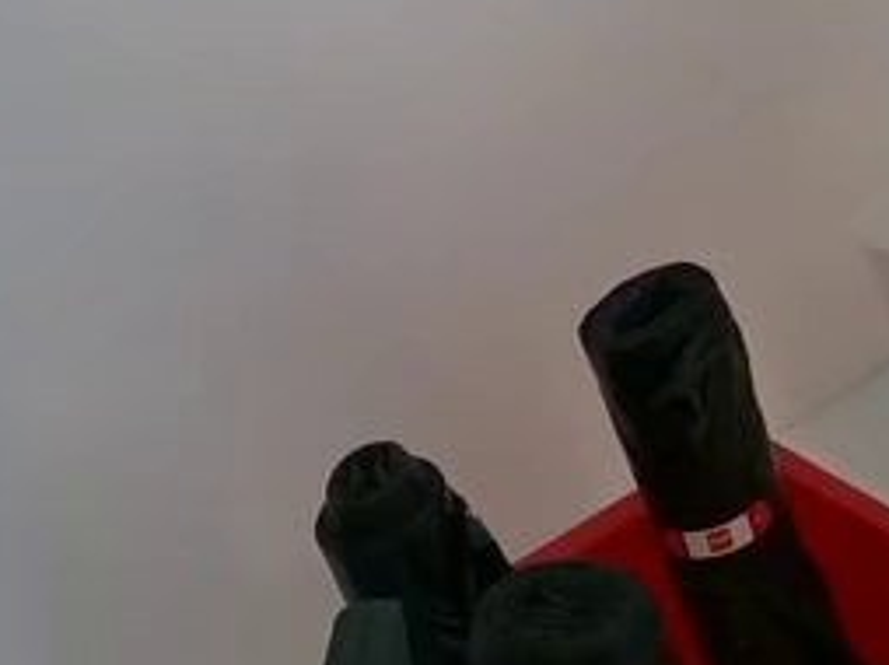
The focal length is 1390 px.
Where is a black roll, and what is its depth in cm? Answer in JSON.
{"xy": [663, 341], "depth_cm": 39.4}
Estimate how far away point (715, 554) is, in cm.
41.8
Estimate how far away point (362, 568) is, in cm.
35.6
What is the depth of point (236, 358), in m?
0.507
